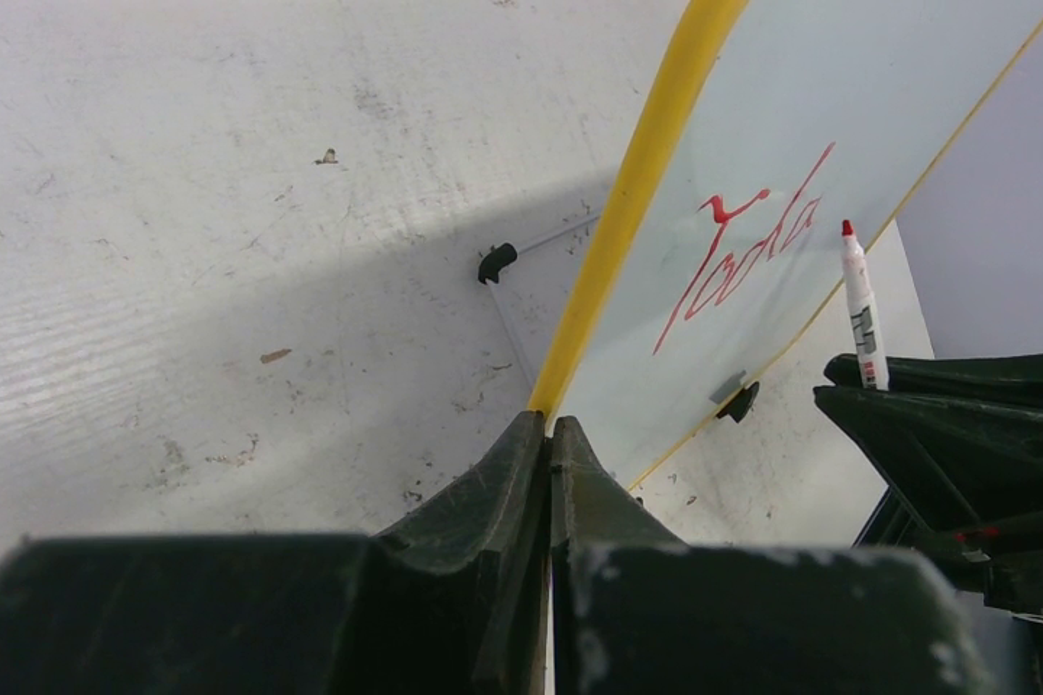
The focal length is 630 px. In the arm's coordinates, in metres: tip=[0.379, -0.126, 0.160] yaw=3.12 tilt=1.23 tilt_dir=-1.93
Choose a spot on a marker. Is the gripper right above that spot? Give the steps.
Marker: pixel (862, 307)
Spot straight below the gripper: (314, 450)
Gap right in the image ≈ 0.133 m
Gap up in the image ≈ 0.052 m
Image right, in the arm's axes = (cos(yaw), sin(yaw)) = (cos(3.12), sin(3.12)) = (-1.000, 0.022)
Image up, in the arm's axes = (-sin(yaw), cos(yaw)) = (-0.022, -1.000)
Move = gap right × image right + gap up × image up = 0.133 × (-1.000, 0.022) + 0.052 × (-0.022, -1.000) = (-0.134, -0.049) m
New position = tip + move = (0.379, -0.126) + (-0.134, -0.049) = (0.245, -0.175) m
Distance to move = √((-0.134)² + (-0.049)²) = 0.143 m
Lined up (within 0.02 m)? 0.143 ≥ 0.02, so no
